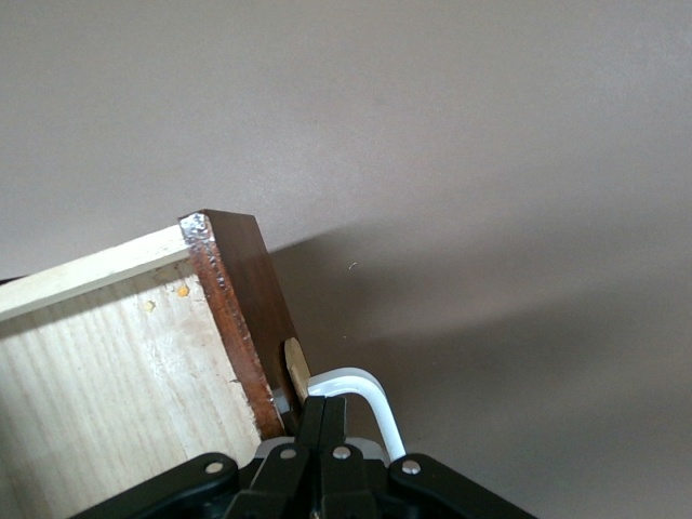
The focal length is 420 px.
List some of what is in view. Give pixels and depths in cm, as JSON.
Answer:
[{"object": "white handle", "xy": [368, 395], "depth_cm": 17.6}]

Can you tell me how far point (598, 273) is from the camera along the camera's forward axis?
0.31 m

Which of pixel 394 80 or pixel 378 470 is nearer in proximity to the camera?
pixel 378 470

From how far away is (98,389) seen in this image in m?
0.21

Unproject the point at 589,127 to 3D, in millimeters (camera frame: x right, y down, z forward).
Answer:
(171, -98, 296)

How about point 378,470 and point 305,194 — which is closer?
point 378,470

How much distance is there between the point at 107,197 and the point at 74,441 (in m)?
0.18

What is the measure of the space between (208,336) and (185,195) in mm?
149

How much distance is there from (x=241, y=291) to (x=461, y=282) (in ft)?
0.67

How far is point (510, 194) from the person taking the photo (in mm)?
305

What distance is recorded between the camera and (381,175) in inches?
12.13

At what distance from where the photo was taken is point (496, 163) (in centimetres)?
30.3

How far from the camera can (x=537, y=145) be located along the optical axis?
0.30 m

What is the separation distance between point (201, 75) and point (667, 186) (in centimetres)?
34.7

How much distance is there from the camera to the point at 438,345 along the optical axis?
321mm

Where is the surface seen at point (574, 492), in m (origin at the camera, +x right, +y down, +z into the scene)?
(0.179, 0.181, 0.329)

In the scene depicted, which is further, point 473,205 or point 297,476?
point 473,205

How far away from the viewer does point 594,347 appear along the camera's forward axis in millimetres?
315
